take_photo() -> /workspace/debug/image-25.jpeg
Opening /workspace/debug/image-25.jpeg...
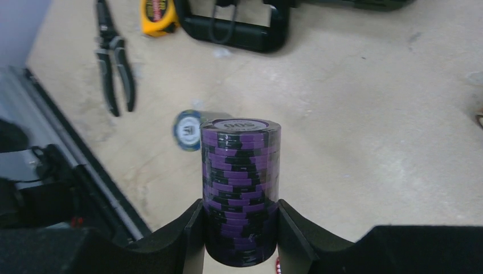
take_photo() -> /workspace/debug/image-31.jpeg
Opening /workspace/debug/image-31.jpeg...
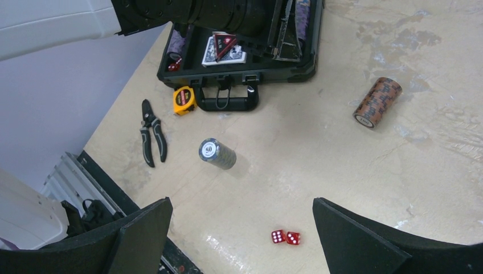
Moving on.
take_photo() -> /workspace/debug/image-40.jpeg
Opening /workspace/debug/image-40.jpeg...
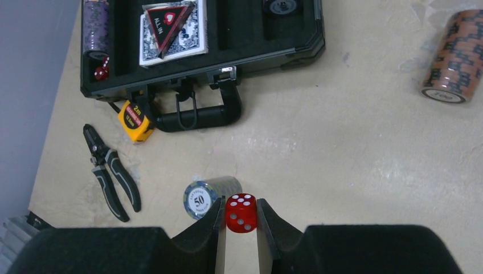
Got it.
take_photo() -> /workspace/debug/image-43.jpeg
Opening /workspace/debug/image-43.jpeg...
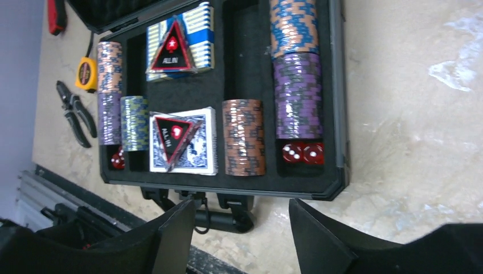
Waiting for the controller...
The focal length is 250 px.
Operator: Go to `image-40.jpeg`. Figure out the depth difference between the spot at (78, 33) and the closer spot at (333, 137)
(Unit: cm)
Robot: 17.4 cm
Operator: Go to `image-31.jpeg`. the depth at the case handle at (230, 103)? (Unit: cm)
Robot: 47.0 cm
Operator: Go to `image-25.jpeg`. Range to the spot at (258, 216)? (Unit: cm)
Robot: 11.3 cm
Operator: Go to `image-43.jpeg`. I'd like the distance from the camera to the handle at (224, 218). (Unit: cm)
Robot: 28.4 cm
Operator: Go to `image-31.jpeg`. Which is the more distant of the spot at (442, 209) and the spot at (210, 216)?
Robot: the spot at (210, 216)
